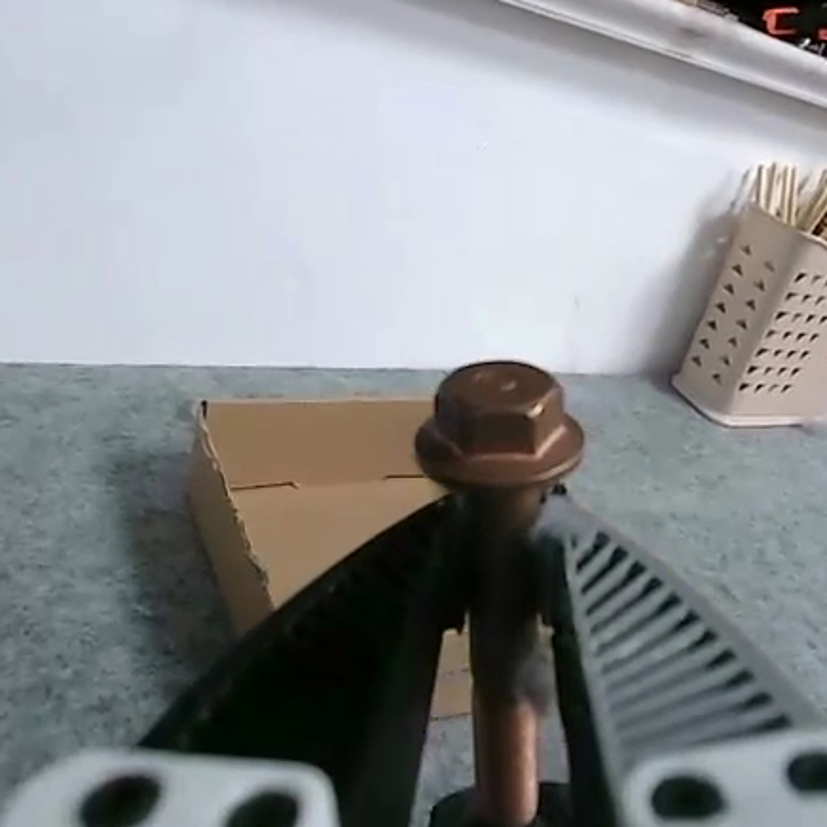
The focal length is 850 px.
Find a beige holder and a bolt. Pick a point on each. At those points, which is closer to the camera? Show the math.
Beige holder: at (791, 334), depth: about 61.7 cm
Bolt: at (497, 435), depth: about 10.9 cm
Compare the depths: 10.9 < 61.7
Closer to the camera: bolt
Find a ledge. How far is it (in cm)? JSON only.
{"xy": [681, 27], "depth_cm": 49.2}
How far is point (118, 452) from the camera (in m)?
0.41
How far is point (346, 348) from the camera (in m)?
0.53
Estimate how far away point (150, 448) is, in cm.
41.6
